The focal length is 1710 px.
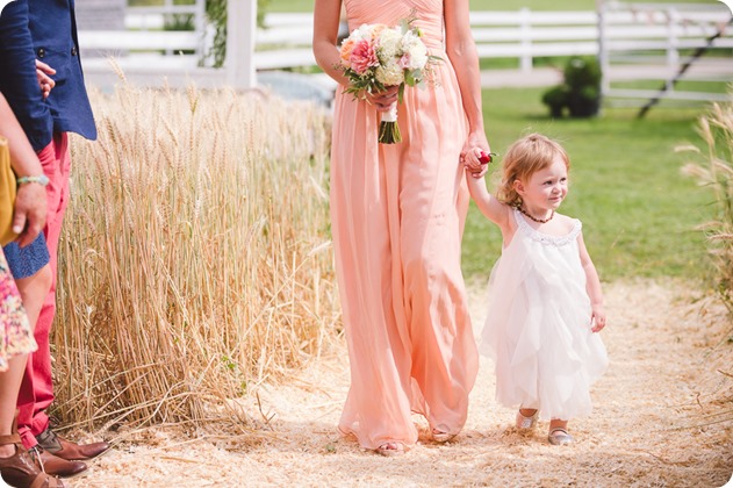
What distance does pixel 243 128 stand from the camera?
28.3 feet

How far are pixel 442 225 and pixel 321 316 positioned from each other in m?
2.93

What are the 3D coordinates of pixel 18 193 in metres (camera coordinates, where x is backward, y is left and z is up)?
(-5.29, 1.08, 0.16)

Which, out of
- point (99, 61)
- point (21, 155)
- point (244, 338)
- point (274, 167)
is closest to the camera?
point (21, 155)

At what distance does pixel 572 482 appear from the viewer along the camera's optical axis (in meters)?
6.50

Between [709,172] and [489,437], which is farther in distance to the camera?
[709,172]

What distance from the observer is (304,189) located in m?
9.92

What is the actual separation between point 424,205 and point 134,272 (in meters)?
1.25

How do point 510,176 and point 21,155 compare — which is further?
point 510,176

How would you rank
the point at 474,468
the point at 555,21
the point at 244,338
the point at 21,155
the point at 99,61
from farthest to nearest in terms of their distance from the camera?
1. the point at 555,21
2. the point at 99,61
3. the point at 244,338
4. the point at 474,468
5. the point at 21,155

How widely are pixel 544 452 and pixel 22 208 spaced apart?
2727 millimetres

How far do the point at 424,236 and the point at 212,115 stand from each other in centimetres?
157

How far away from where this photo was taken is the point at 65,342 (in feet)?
23.3

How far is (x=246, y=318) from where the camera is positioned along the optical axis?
8327mm

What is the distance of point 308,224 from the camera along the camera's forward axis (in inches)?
390

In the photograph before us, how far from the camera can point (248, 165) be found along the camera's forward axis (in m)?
8.68

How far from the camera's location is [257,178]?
9.03 m

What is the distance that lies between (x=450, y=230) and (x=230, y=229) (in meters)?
1.27

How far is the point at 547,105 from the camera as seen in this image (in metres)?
32.5

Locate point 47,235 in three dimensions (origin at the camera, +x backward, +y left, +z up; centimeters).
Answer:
(-622, 116, 3)

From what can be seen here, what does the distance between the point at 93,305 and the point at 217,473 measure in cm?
101

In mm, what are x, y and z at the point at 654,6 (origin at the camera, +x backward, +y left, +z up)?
(-41454, -6978, 5754)

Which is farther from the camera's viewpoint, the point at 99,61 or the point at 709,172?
the point at 99,61
